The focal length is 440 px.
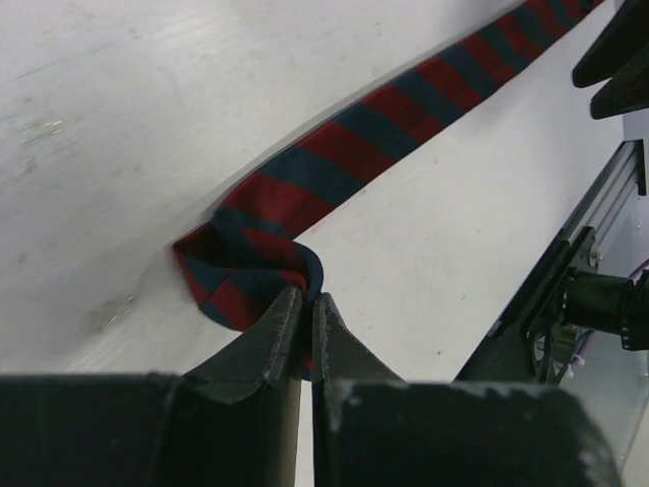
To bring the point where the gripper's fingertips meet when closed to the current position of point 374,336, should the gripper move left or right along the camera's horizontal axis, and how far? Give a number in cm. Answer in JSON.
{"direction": "right", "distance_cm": 3.9}

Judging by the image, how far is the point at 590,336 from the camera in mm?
589

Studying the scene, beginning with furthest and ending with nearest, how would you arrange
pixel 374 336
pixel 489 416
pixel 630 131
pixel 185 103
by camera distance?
pixel 630 131
pixel 374 336
pixel 185 103
pixel 489 416

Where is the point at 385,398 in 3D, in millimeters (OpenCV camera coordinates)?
(5, 12, 33)

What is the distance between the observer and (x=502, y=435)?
3.1cm

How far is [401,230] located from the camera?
0.30 metres

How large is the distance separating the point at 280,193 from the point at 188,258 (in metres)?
0.06

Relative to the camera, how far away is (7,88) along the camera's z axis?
151 millimetres

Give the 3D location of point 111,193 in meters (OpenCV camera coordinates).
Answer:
(-0.086, -0.020, 0.176)

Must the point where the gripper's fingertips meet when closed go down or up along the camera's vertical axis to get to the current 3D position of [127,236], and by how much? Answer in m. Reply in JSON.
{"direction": "up", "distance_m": 0.022}

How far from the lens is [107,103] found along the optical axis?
17.3cm

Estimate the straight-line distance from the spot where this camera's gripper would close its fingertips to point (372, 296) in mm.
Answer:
146

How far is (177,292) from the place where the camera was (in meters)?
0.20

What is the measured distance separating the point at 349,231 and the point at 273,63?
10.4cm

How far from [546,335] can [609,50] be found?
0.32 meters

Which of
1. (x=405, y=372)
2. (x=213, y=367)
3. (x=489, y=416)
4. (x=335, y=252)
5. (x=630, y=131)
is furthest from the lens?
(x=630, y=131)

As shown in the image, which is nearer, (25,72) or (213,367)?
(213,367)

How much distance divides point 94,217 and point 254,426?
5.87 inches

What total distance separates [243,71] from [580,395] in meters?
0.62

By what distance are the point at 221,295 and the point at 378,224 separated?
12.7 centimetres

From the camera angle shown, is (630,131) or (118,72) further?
(630,131)

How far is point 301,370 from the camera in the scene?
0.12 metres

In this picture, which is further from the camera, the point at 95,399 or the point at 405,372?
the point at 405,372

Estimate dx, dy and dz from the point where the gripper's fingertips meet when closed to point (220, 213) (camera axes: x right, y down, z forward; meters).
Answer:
(-0.044, -0.033, 0.058)

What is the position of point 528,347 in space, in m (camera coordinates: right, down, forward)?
(0.214, 0.109, 0.455)

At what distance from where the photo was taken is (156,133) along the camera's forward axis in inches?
7.34

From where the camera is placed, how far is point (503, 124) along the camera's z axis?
0.38m
